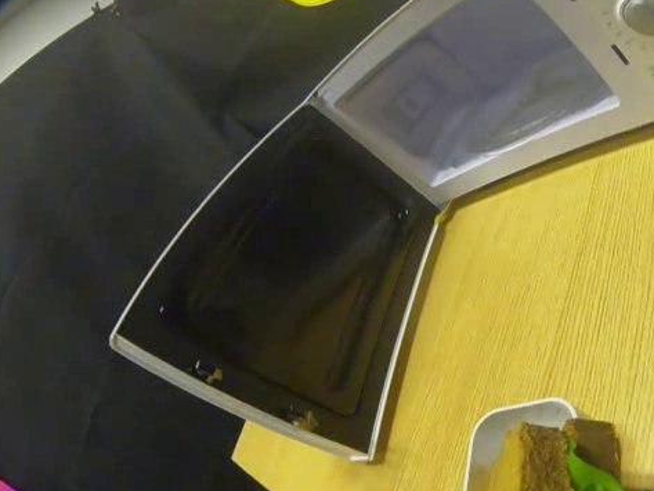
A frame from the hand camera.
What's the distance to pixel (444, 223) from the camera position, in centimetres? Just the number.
54.8
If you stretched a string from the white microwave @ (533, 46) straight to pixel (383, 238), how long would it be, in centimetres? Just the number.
26.4
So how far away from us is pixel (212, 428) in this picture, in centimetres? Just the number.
110.5
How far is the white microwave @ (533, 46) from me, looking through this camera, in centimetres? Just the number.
33.3
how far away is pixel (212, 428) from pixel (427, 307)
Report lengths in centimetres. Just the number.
89.9
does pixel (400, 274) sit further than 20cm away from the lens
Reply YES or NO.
YES
